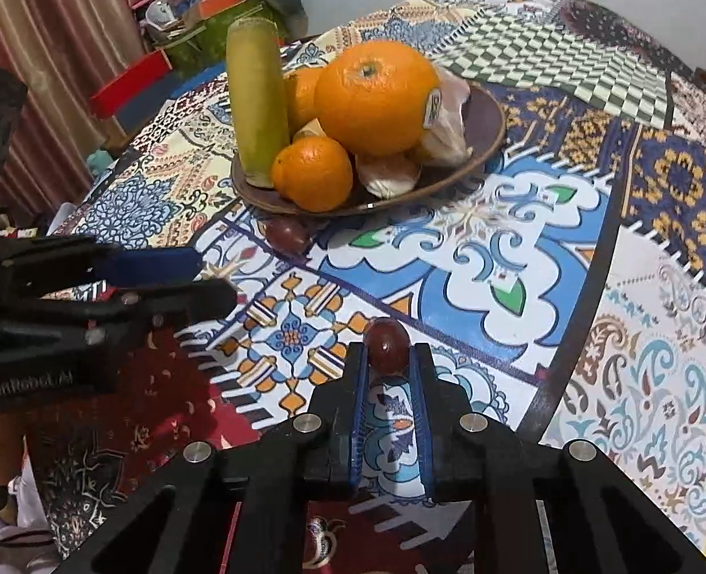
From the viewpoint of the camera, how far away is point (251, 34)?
171 mm

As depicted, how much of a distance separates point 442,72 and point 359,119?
127mm

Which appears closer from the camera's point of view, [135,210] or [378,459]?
[378,459]

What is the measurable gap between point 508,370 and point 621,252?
8.3 cm

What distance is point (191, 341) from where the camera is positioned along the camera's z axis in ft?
0.53

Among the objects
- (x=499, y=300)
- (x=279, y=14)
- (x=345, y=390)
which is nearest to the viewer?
(x=345, y=390)

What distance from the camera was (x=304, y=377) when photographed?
140 millimetres

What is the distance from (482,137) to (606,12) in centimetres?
46.2

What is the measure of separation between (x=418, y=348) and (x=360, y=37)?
17.46 inches

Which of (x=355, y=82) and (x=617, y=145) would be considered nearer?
(x=355, y=82)

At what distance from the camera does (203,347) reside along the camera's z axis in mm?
159

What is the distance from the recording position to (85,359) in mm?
74

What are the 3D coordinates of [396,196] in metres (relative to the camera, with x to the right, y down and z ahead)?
(0.021, -0.043, 0.167)

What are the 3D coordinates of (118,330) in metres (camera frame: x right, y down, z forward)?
(-0.075, 0.015, 0.095)

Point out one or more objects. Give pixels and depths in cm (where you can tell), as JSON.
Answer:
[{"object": "patchwork cloth", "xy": [653, 291], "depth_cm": 11.8}, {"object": "dark red fruit", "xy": [387, 345], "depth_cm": 12.2}, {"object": "brown plate", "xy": [487, 118], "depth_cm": 19.8}, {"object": "curtain", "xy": [50, 3]}]

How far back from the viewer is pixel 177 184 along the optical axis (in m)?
0.26

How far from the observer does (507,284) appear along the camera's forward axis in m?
0.14

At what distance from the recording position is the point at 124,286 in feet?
0.49
